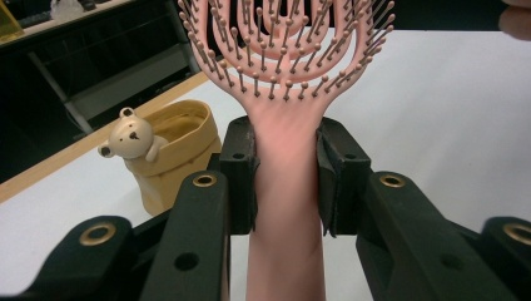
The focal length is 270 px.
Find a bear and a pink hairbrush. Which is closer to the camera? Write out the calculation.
Bear: at (133, 141), depth ≈ 17.1 cm
Pink hairbrush: at (284, 90), depth ≈ 9.5 cm
Compare the depths: 9.5 < 17.1
Answer: pink hairbrush
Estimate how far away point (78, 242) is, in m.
0.06
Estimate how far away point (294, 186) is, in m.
0.09
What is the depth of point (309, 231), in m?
0.09
